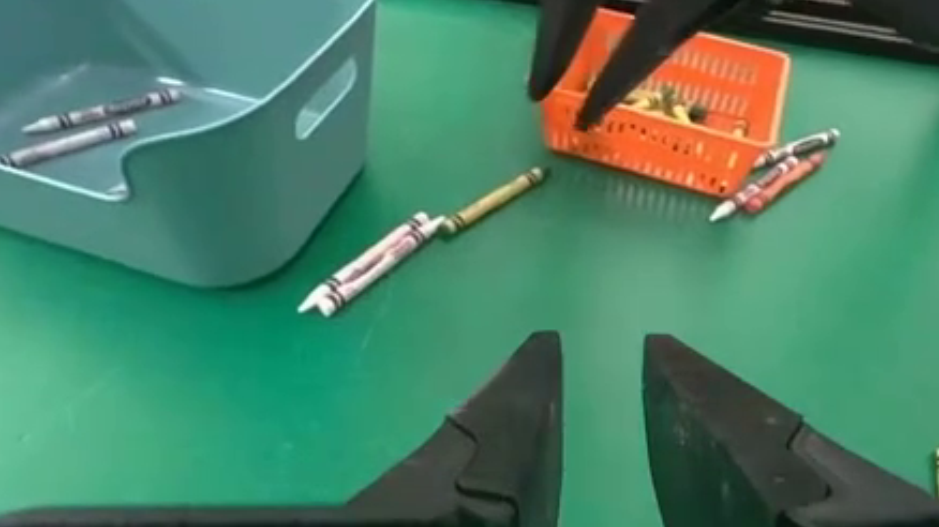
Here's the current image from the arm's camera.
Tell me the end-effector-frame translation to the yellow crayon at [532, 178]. Left by 0.7 inches, down by 2.3 inches, forward by 13.1 inches.
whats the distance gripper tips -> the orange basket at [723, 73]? Roughly 16.6 inches.
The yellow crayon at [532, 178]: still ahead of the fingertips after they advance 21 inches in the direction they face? No.
